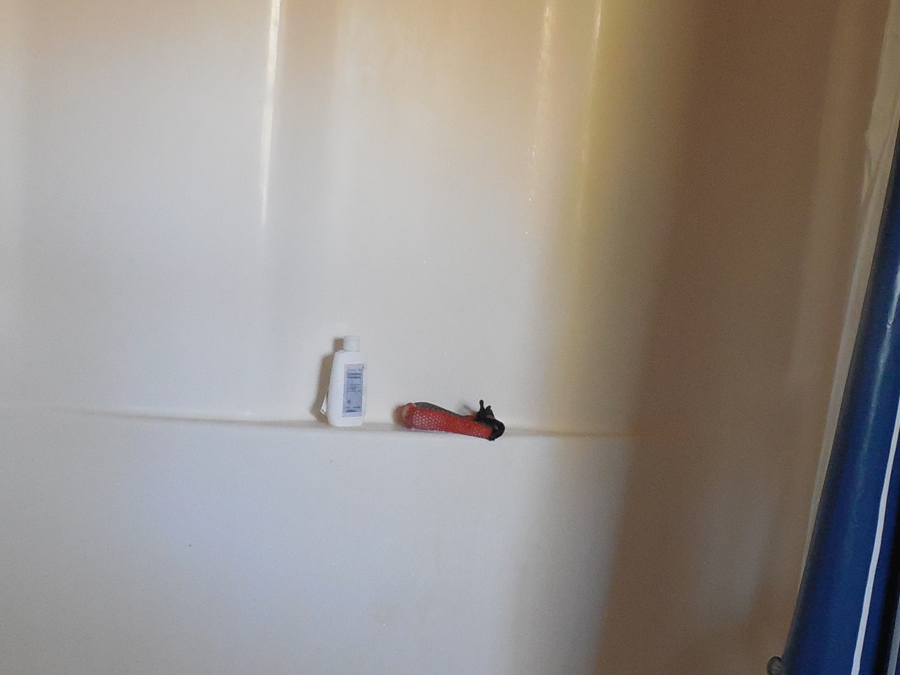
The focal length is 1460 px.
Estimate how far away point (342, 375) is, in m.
2.115
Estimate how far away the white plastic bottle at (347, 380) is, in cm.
213.2
